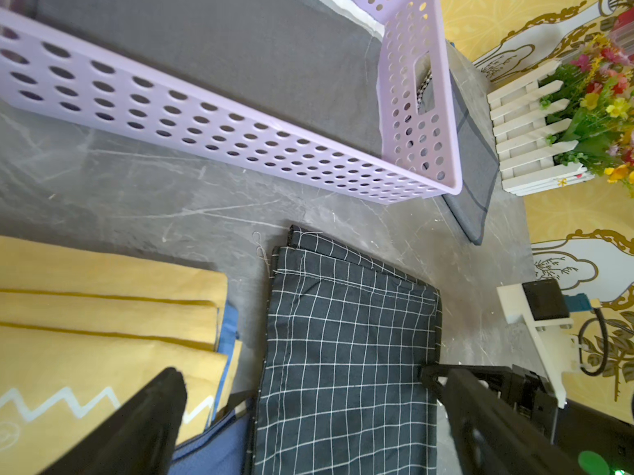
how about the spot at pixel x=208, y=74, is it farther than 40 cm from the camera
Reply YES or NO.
NO
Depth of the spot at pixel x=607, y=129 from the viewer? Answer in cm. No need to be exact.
Maybe 45 cm.
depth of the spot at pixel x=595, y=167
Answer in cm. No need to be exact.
Maybe 47 cm.
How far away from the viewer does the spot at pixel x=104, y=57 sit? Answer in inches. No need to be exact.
Around 4 in.
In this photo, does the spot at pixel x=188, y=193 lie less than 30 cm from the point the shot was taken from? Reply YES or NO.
YES
